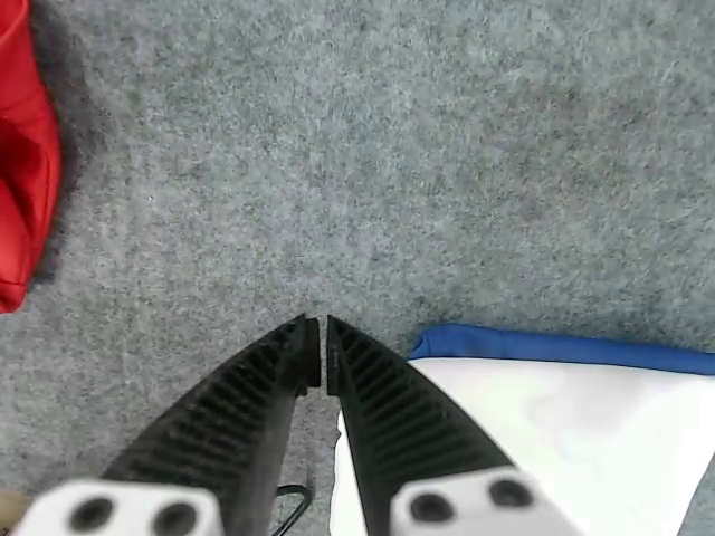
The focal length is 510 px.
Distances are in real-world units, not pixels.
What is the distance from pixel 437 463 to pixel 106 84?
6.16 inches

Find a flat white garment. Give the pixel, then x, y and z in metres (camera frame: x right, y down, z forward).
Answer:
(537,436), at (0.077, 0.072, 0.209)

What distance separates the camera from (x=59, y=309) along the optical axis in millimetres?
204

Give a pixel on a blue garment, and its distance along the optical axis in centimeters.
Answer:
(558,348), 20.2 centimeters

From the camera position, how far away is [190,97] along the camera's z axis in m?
0.170

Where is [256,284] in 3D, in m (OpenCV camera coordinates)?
(-0.037, 0.009, 0.200)

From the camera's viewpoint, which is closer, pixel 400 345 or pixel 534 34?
pixel 534 34

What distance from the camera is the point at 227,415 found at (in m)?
0.095

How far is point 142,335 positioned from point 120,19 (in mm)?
118

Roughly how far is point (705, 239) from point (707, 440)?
84 millimetres

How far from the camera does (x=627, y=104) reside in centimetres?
17.1

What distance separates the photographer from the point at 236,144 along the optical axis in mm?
177

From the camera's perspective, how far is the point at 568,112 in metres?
0.172

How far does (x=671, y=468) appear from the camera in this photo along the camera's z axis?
21.5cm

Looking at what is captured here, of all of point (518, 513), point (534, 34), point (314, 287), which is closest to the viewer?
point (518, 513)

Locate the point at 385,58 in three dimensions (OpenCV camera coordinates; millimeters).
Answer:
(11, -66, 165)

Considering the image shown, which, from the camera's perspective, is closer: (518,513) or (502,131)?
(518,513)

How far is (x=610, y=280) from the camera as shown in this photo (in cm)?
19.9

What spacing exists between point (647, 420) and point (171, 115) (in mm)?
214
